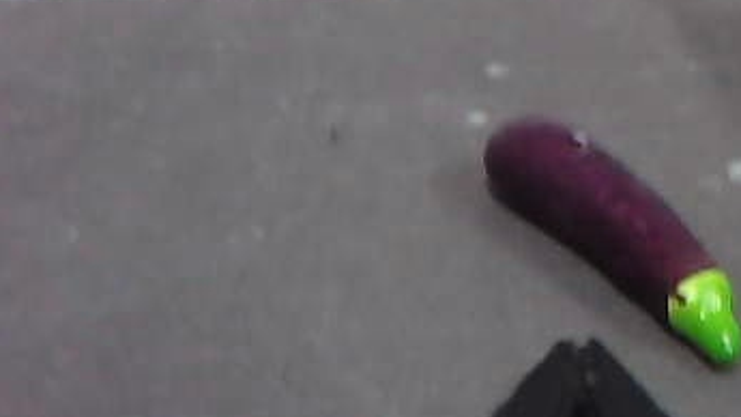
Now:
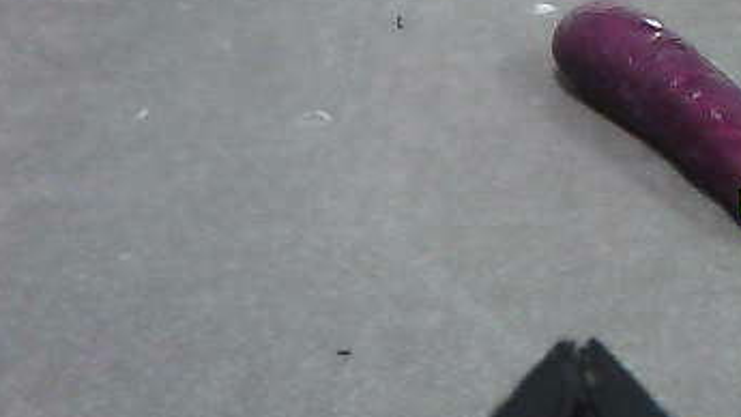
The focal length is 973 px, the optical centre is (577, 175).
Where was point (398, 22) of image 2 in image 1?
[332, 136]
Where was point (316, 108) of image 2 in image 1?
[250, 225]
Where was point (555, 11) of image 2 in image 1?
[487, 123]
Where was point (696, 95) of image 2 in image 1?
[623, 207]
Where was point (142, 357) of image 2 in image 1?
out of view
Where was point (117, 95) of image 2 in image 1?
[46, 217]
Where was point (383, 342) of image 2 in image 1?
out of view
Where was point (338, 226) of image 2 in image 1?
[270, 346]
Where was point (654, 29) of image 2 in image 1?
[580, 142]
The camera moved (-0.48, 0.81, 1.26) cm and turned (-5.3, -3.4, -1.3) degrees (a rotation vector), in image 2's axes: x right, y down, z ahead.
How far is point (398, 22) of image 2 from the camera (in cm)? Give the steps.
In image 1: (332, 136)
Lens distortion: small
Corrected for the turn = (332, 136) rotated by (5.3, 3.4, 1.3) degrees = (393, 41)
Parallax in y = 41 - 22 = 19 px
Pixels from centre = 41 - 175 = -134 px
Depth = (focal length · move down - pixels from centre · move ahead) / parallax = (973 · 0.81 - (-134) · 1.26) / 19 = (788.13 - (-168.84)) / 19 = 956.97 / 19 = 50.4 cm
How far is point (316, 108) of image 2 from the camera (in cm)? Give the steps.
In image 1: (250, 225)
Lens distortion: small
Corrected for the turn = (250, 225) rotated by (5.3, 3.4, 1.3) degrees = (313, 128)
Parallax in y = 128 - 108 = 20 px
Pixels from centre = 128 - 175 = -47 px
Depth = (focal length · move down - pixels from centre · move ahead) / parallax = (973 · 0.81 - (-47) · 1.26) / 20 = (788.13 - (-59.22)) / 20 = 847.35 / 20 = 42.4 cm
